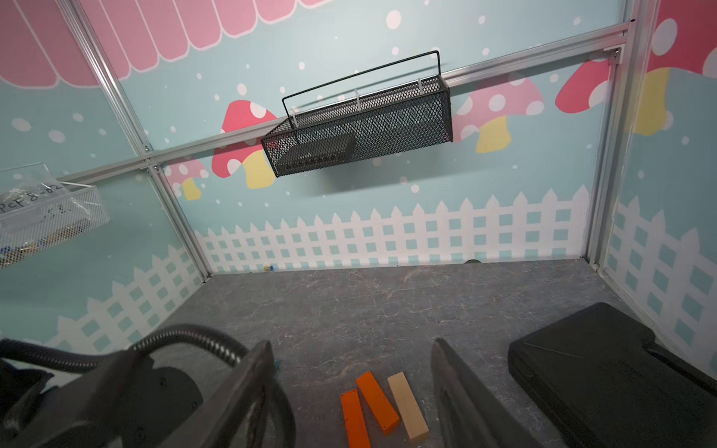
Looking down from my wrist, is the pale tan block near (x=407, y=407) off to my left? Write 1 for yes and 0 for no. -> 0
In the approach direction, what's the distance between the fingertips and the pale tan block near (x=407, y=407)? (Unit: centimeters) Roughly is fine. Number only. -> 16
